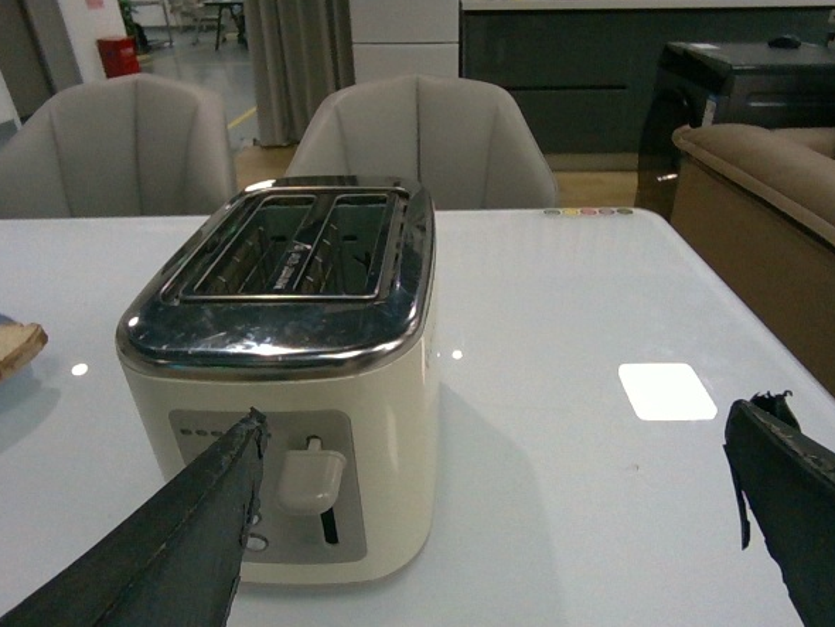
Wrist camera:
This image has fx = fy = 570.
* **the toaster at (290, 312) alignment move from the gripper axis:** 0.07 m left, then 0.07 m down
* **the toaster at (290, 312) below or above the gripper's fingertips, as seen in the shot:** above
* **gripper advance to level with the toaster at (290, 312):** 0.15 m
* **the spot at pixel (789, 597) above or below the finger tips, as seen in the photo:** below
